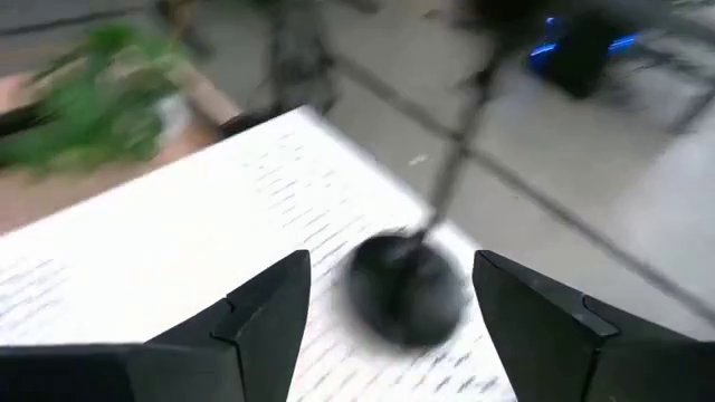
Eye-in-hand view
[INFO] closer: the tall thin black candlestick located at (408,293) or the spot at pixel (212,51): tall thin black candlestick located at (408,293)
[INFO] camera range gap the spot at pixel (19,140) over the spot at pixel (391,361) (millimeters): 165
[INFO] the spot at pixel (345,109) depth value (millimeters): 1902
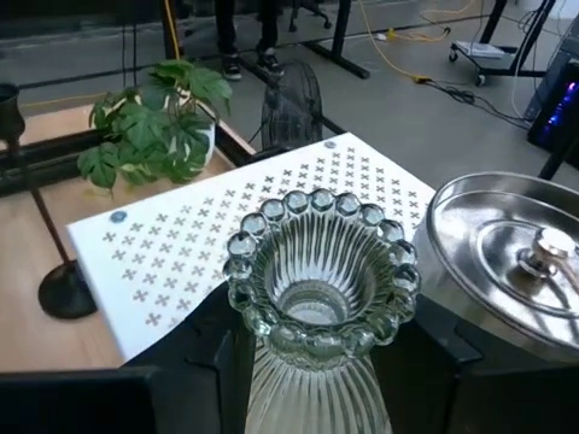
[INFO] closer: the spot at pixel (27,349) or the spot at pixel (496,63): spot at pixel (27,349)
[INFO] the spot at pixel (60,89) depth value (millimeters): 2306
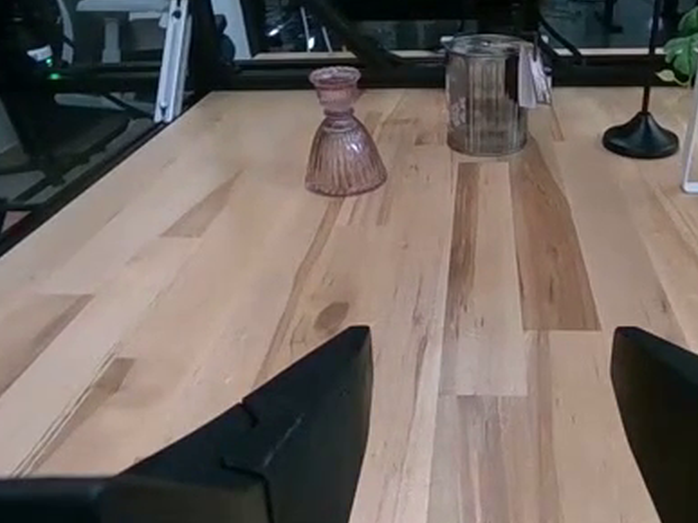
[INFO] closer: the spot at pixel (493,464) or the pink holder located at (345,136): spot at pixel (493,464)
[INFO] the spot at pixel (323,359) depth value (millimeters): 90
